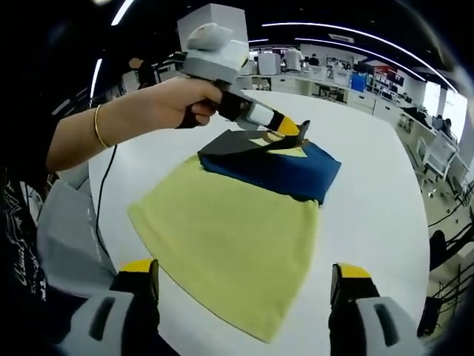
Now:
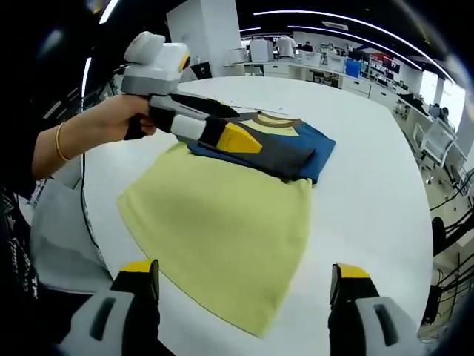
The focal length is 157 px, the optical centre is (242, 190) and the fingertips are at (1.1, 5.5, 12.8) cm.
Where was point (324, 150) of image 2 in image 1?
[330, 171]
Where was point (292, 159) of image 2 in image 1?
[300, 178]
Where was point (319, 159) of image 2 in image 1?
[325, 180]
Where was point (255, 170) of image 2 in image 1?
[264, 190]
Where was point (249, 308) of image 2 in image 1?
[258, 316]
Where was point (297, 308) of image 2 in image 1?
[302, 316]
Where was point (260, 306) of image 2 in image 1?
[267, 314]
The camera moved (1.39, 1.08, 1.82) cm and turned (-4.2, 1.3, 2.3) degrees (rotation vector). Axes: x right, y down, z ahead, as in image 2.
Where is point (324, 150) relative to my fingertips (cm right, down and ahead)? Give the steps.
In image 1: (330, 171)
Lens distortion: too large to triangulate
Depth ≈ 28.2 cm
Right of the camera ≈ 16.6 cm
Down from the camera ≈ -8.3 cm
Offset = (right, down, depth) - fingertips = (16.6, -8.3, 28.2) - (1.1, 5.5, 12.8) = (15.5, -13.8, 15.4) cm
Between the fingers? no
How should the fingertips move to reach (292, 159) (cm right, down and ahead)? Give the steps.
In image 1: (300, 178)
Lens distortion: small
Corrected for the turn = (300, 178) rotated by (4.2, -1.3, -2.3) degrees = (296, 164)
Disparity in y = 164 - 159 = 5 px, too small to triangulate
Depth ≈ 27.4 cm
Right of the camera ≈ 9.1 cm
Down from the camera ≈ -5.8 cm
Offset = (right, down, depth) - fingertips = (9.1, -5.8, 27.4) - (1.1, 5.5, 12.8) = (8.0, -11.3, 14.6) cm
Between the fingers? no
